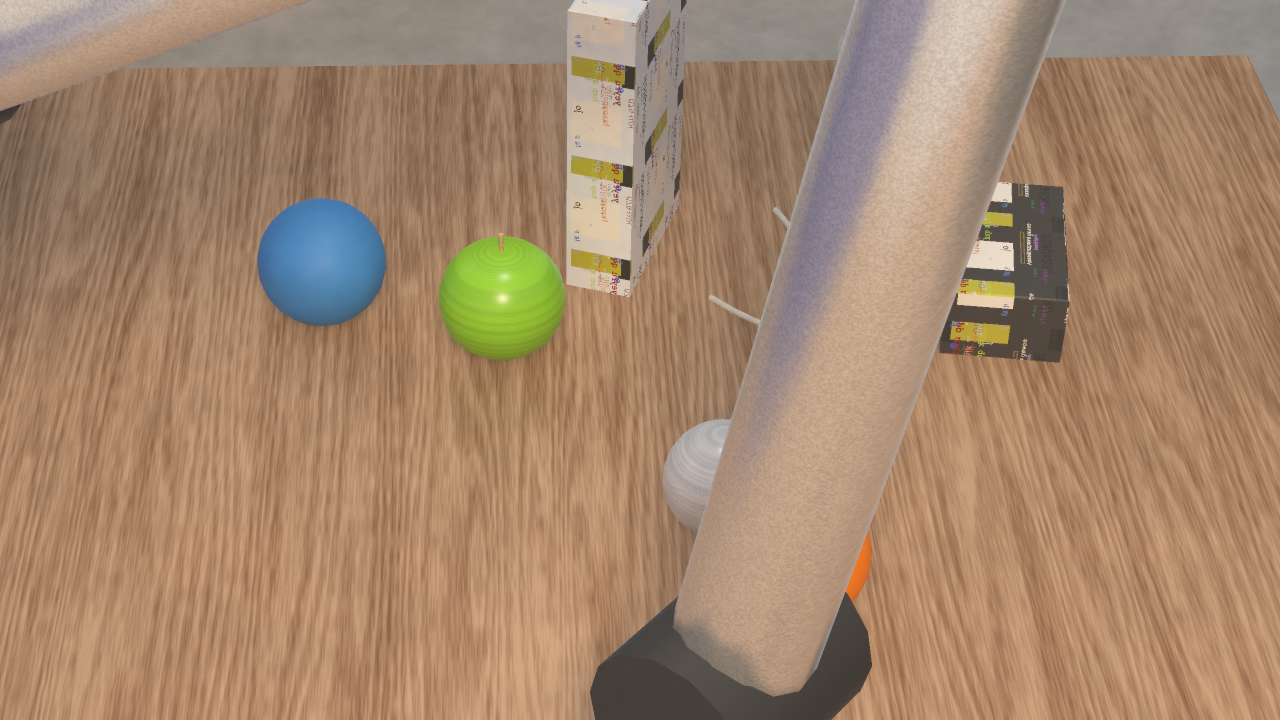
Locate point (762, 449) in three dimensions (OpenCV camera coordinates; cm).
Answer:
(4.1, 3.0, 80.2)

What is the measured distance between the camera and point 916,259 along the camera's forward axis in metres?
0.729

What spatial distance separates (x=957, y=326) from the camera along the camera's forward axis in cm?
125.6

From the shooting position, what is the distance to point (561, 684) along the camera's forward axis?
1.074 metres

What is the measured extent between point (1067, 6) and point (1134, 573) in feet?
6.262

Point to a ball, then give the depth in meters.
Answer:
[321,262], 1.231 meters

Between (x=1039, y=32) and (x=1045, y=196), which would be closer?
(x=1039, y=32)

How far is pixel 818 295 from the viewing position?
0.749 m

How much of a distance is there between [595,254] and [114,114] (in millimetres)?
333

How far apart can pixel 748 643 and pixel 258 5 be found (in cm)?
29.8

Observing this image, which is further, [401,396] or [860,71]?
[401,396]

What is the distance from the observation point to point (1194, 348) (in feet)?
4.188

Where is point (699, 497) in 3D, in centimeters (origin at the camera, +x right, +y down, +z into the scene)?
(2.7, 6.3, 111.7)

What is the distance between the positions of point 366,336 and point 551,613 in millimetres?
229

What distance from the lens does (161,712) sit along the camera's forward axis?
1.056 m

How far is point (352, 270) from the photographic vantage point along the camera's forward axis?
1237 millimetres

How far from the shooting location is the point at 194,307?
4.219 feet

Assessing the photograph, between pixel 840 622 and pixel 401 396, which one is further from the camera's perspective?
pixel 401 396
